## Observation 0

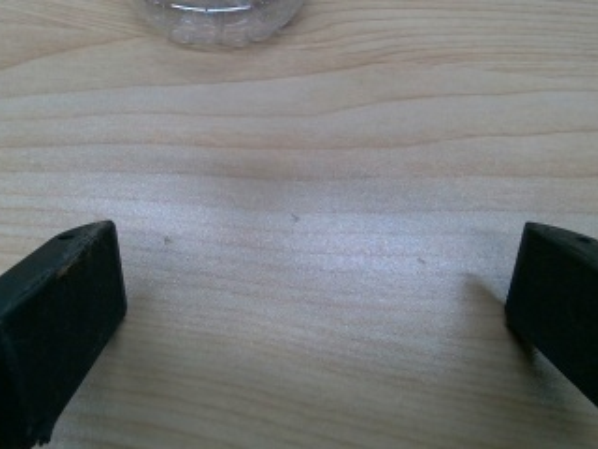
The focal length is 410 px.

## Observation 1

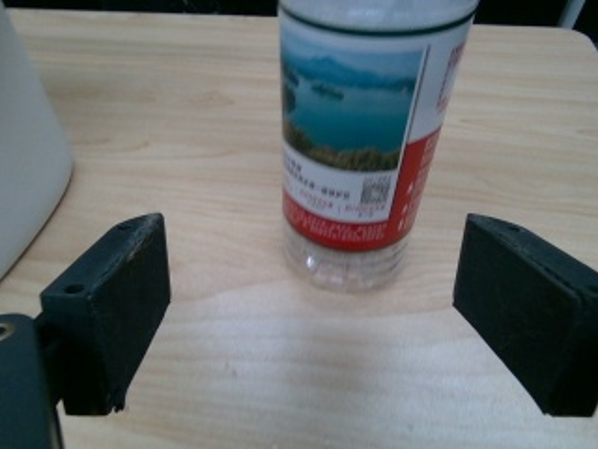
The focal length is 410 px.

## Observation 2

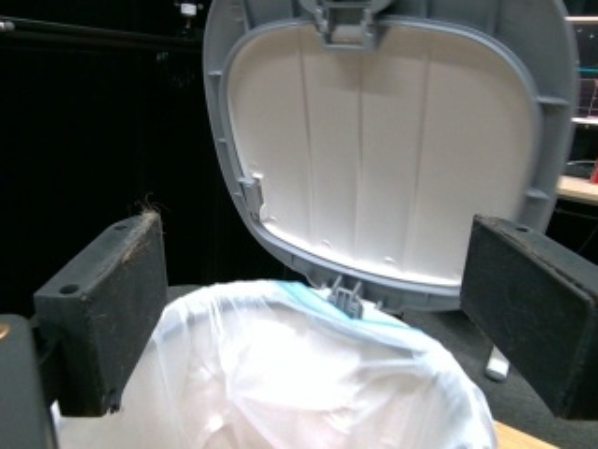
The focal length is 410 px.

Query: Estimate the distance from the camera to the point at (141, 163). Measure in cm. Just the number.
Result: 115.2
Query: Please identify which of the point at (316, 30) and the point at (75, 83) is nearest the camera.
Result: point at (316, 30)
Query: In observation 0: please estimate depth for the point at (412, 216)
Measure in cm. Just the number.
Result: 10.9
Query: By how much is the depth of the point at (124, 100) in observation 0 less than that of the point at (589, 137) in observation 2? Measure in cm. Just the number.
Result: 136.4
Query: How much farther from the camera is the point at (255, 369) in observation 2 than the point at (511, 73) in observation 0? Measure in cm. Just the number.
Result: 15.0
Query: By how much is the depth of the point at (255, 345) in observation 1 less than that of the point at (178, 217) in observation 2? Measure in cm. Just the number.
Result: 114.8
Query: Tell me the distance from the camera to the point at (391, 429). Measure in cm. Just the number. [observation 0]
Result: 8.7
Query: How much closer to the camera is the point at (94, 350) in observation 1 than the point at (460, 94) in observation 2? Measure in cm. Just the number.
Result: 12.1
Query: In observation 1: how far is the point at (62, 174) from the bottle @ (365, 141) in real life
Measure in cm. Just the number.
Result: 20.4
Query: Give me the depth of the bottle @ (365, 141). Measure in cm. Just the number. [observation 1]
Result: 13.4
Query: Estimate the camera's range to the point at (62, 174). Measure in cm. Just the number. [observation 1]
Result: 24.7
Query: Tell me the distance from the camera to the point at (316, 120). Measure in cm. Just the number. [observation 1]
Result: 13.4
